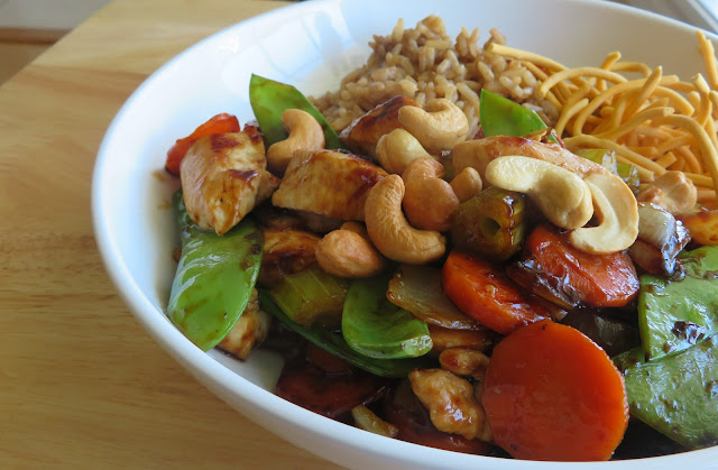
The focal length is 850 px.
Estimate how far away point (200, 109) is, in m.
0.30
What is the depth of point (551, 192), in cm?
20.1
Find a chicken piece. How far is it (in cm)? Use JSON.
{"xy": [519, 148], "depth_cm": 21.2}
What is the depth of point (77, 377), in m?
0.24
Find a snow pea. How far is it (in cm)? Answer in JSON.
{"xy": [342, 346], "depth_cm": 22.2}
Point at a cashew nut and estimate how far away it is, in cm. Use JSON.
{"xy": [545, 189], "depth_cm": 20.2}
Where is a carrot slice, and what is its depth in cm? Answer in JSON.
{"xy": [554, 395], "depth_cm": 19.0}
